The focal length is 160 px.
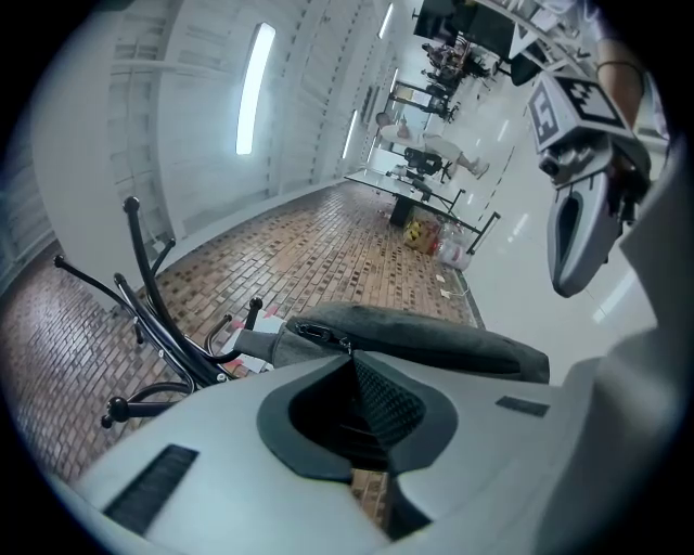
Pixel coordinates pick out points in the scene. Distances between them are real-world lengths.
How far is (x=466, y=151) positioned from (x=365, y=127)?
2481 millimetres

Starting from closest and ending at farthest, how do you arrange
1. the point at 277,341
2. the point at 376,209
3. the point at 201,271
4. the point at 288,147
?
1. the point at 277,341
2. the point at 201,271
3. the point at 288,147
4. the point at 376,209

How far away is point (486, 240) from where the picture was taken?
142.5 cm

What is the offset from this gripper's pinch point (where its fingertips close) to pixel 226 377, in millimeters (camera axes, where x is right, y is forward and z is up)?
(-153, 38, -69)

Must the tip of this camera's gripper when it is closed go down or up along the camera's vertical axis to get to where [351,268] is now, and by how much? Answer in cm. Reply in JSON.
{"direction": "up", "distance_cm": 10.2}

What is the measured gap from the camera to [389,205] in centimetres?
300.1

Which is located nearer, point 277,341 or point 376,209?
point 277,341

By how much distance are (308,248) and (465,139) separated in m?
3.371

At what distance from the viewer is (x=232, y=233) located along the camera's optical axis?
1.193m

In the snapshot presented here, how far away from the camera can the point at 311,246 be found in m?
1.354

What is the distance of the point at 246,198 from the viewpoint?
64.28 inches

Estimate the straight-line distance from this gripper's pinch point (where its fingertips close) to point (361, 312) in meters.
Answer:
0.029

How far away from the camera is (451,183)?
251.8 centimetres

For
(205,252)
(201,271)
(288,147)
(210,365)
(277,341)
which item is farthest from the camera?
(288,147)

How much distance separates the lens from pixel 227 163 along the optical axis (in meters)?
1.167

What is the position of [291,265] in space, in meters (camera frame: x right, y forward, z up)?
(-0.409, 1.125, 0.067)

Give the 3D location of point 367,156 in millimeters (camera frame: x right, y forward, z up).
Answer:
(462, 3638, 3006)

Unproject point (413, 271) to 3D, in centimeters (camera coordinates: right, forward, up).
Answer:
(62.8, 152.8, 2.8)

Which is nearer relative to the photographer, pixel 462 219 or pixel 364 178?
pixel 364 178

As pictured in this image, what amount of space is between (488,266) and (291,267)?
179.3 centimetres

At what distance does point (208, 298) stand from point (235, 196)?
1.290 meters

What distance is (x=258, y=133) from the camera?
132.0 centimetres

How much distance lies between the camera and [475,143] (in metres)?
1.772

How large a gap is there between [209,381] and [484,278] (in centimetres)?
193.2

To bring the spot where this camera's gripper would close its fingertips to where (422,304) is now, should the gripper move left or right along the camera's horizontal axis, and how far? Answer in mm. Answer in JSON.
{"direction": "right", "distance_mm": 564}

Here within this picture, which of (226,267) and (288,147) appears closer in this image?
(226,267)

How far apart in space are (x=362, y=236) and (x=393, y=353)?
1716mm
